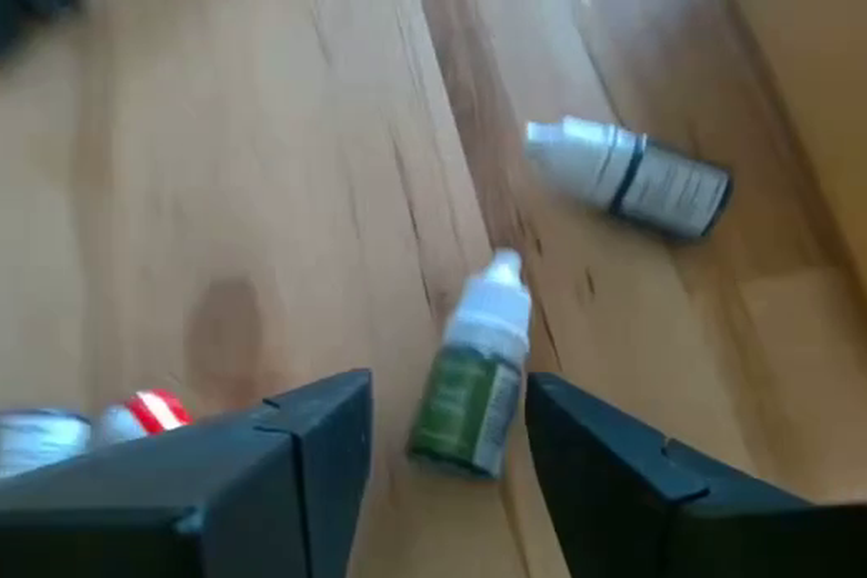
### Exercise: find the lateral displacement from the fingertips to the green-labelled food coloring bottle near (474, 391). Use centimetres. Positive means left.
-0.2

